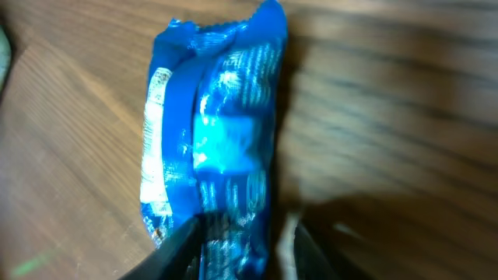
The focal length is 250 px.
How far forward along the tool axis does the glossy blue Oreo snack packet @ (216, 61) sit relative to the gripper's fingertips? 0.006m.
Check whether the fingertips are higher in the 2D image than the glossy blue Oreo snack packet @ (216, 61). No.
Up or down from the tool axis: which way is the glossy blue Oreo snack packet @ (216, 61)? Up.
